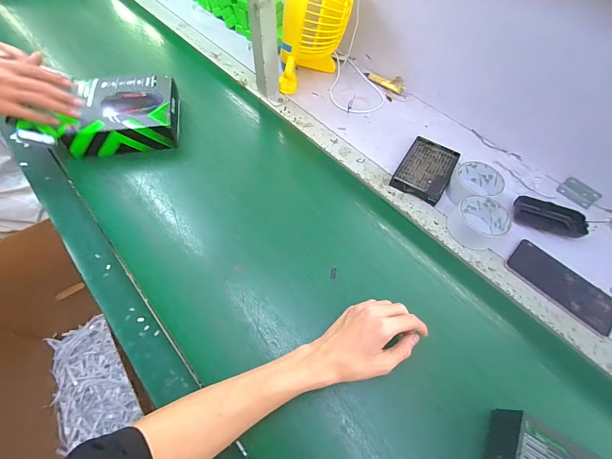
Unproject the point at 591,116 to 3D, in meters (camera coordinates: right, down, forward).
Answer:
(0.549, -0.217, 0.551)

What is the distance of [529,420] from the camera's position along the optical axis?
0.990 feet

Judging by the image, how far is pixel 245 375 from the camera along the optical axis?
0.323 meters

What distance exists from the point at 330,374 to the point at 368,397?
3.04 inches

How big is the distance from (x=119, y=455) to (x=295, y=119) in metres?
0.583

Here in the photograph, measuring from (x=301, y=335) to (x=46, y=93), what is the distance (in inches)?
21.58

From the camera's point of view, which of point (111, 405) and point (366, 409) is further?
point (111, 405)

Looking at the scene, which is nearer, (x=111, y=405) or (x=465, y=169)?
(x=465, y=169)

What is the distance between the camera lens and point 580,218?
482mm

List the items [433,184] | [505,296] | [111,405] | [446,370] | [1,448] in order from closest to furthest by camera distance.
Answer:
[446,370]
[505,296]
[433,184]
[1,448]
[111,405]

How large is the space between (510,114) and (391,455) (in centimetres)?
71.5

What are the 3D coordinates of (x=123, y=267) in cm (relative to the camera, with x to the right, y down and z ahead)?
(-27.3, 5.7, 42.8)

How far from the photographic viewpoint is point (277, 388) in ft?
1.022

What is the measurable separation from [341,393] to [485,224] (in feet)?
1.209

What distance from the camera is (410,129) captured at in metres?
0.619

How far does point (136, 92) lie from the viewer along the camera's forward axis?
21.47 inches

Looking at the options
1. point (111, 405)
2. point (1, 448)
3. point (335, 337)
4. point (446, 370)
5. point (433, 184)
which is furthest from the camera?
point (111, 405)

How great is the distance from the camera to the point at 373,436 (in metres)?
0.337

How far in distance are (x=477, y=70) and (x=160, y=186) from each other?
0.783m

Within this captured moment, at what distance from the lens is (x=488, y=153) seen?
22.99 inches

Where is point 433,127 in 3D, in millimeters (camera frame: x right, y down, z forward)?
(278, -222, 627)

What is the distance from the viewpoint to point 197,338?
0.384 m

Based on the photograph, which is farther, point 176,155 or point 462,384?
point 176,155
